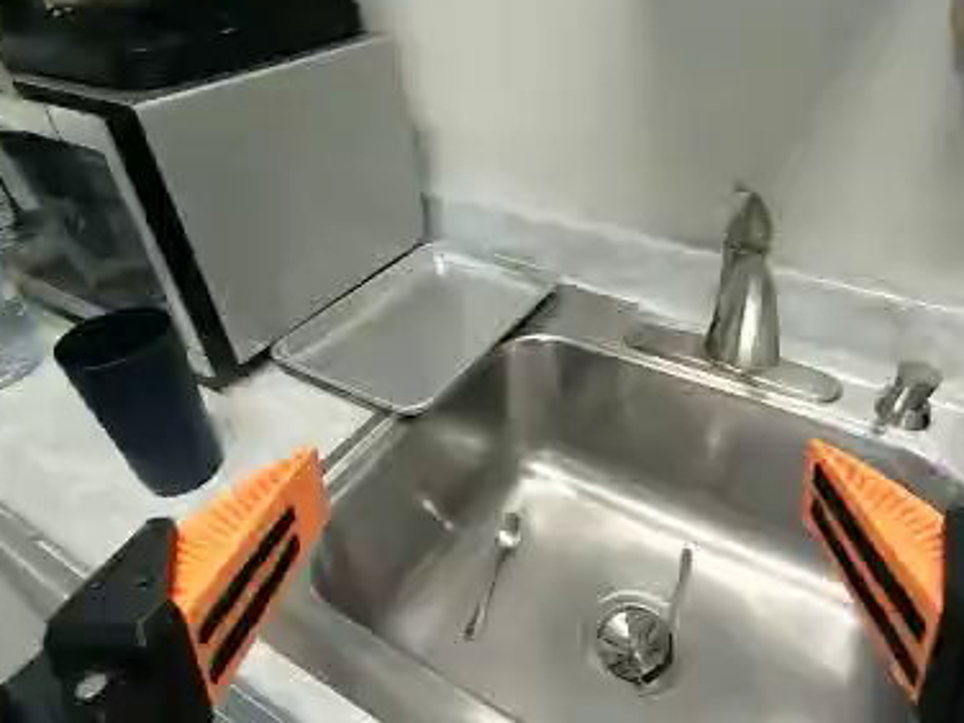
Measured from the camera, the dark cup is 493 mm away.
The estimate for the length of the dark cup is 170 mm.
